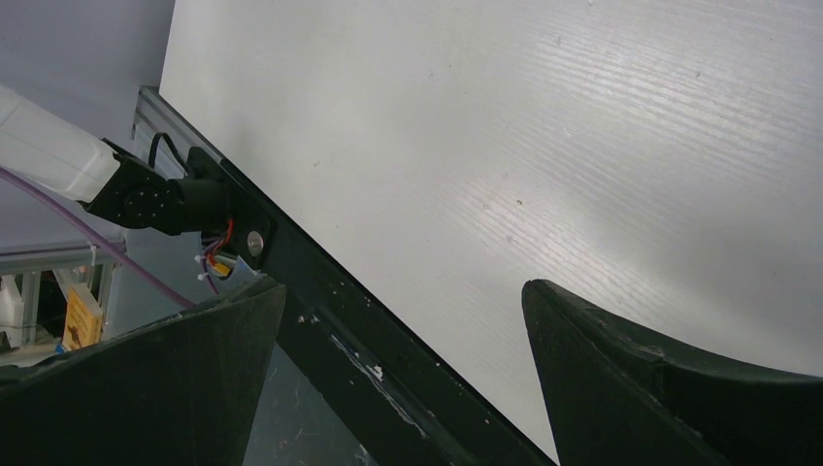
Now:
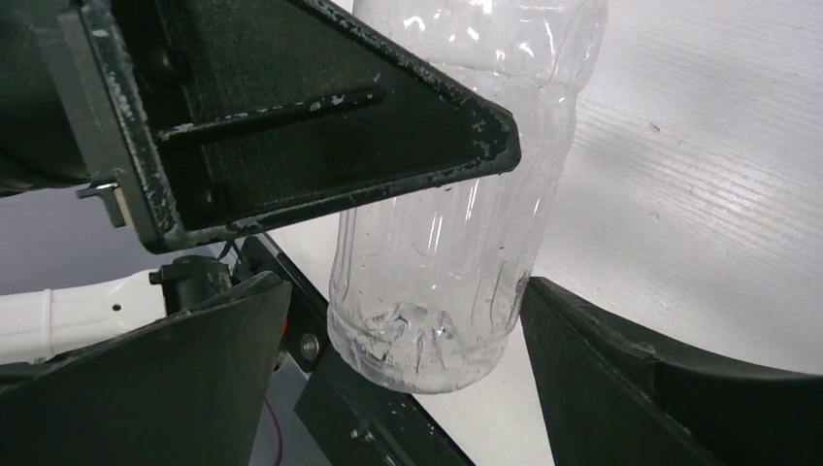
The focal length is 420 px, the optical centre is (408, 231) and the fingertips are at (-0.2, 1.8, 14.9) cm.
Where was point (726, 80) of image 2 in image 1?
out of view
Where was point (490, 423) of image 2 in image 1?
[418, 283]
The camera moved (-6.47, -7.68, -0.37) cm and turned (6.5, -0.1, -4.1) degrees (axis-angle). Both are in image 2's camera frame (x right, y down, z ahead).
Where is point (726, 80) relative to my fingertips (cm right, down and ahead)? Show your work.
Match in image 1: out of view, so can't triangulate
Depth by eye ≈ 26.7 cm
Right of the camera ≈ 20.5 cm
Down from the camera ≈ -9.7 cm
Offset = (right, down, depth) - fingertips = (20.5, -9.7, 26.7) - (-0.2, 1.8, 14.9) = (20.7, -11.5, 11.8) cm
Between the fingers? no
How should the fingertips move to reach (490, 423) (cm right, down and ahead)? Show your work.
Match in image 1: (418, 283)
Lens distortion: small
With the camera's turn undone = (418, 283) rotated by (-6.5, 0.1, 4.1) degrees = (413, 333)
Parallax in y = 333 - 423 = -90 px
Pixels from centre = 333 - 231 = 102 px
Depth = (focal length · move down - pixels from centre · move ahead) / parallax = (420 · (-7.68) - 102 · (-0.37)) / (-90) = (-3225.6 - (-37.74)) / (-90) = -3187.86 / (-90) = 35.4 cm
Right of the camera ≈ 7.0 cm
Down from the camera ≈ 16.4 cm
Offset = (right, down, depth) - fingertips = (7.0, 16.4, 35.4) - (-0.2, 1.8, 14.9) = (7.2, 14.6, 20.5) cm
Between the fingers? no
